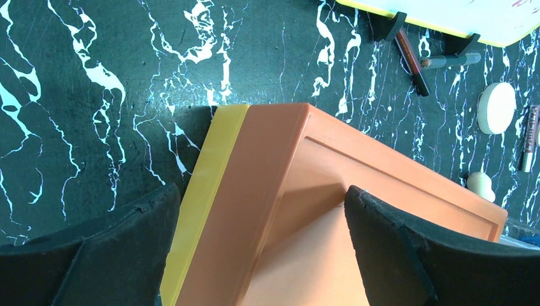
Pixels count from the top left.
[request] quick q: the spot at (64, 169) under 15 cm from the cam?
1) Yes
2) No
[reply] 2
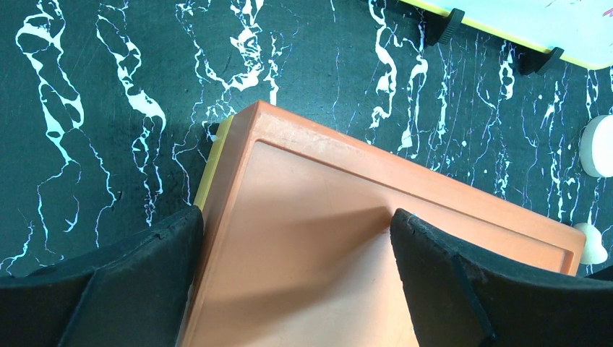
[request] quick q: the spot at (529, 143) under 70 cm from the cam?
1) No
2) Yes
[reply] 2
